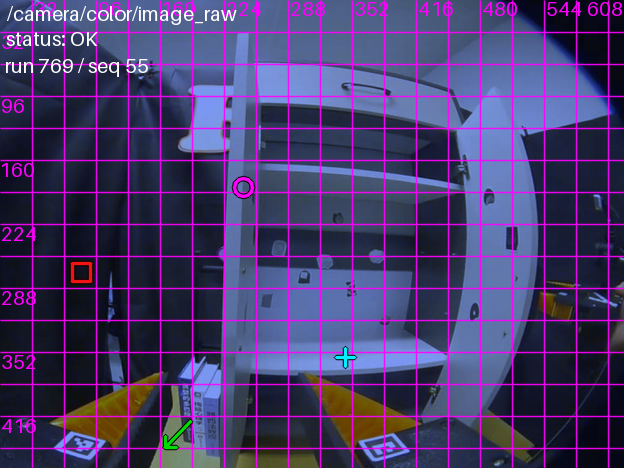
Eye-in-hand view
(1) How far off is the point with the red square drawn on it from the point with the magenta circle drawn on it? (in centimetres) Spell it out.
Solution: Fifty-seven centimetres.
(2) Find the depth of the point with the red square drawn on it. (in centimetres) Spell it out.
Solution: Forty-nine centimetres.
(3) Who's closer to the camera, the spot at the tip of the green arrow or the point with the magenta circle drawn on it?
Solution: The point with the magenta circle drawn on it.
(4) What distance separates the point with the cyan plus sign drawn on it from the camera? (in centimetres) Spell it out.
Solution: Fifty-eight centimetres.
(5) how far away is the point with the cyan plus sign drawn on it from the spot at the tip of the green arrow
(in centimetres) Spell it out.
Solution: Fifty-four centimetres.
